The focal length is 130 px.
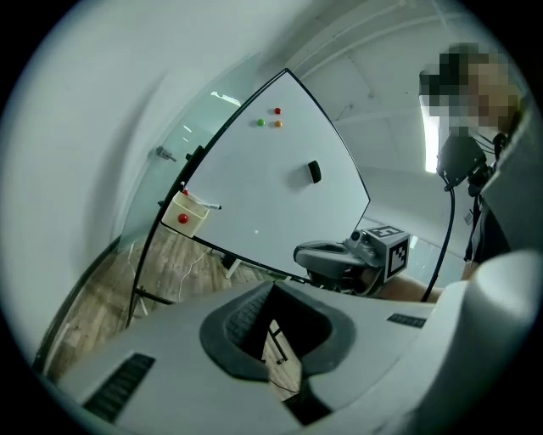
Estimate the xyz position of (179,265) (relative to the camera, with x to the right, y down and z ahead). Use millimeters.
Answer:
(-1081, 572, 1260)

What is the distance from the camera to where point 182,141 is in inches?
34.37

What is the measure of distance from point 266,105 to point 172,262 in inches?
66.30

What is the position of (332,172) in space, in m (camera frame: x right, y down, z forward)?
(0.353, -0.261, 0.684)

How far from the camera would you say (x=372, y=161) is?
100.92 inches

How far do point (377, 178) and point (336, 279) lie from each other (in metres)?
3.850

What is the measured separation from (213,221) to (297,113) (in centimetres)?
61.2

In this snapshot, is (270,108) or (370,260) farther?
(270,108)

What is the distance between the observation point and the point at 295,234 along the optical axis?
0.700 metres

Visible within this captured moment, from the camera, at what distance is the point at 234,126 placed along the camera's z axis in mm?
413

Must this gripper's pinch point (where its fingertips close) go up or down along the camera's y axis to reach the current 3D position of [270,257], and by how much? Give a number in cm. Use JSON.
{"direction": "down", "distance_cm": 17.0}

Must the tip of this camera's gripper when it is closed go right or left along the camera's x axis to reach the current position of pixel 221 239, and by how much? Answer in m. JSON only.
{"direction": "left", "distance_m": 0.227}

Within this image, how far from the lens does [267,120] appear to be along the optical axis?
1.492 feet

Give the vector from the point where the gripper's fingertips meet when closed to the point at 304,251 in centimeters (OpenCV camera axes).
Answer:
(3.7, -0.6, 6.2)

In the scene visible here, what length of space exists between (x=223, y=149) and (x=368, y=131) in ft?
9.970

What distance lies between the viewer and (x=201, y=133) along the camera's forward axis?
100.4cm

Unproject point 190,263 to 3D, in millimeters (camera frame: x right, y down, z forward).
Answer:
(-1038, 602, 1427)

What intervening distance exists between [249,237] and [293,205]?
26.7 cm

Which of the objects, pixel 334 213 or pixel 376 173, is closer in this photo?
pixel 334 213

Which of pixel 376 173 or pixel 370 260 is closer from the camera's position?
pixel 370 260

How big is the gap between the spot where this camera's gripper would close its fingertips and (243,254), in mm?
524

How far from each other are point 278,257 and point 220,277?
1.350 m

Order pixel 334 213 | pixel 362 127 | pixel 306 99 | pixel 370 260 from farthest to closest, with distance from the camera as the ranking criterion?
pixel 362 127 → pixel 334 213 → pixel 306 99 → pixel 370 260

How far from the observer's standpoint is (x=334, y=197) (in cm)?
75.4

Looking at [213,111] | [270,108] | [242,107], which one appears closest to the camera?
[242,107]

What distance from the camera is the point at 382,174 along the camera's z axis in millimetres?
2629

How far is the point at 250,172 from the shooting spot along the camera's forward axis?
497 millimetres
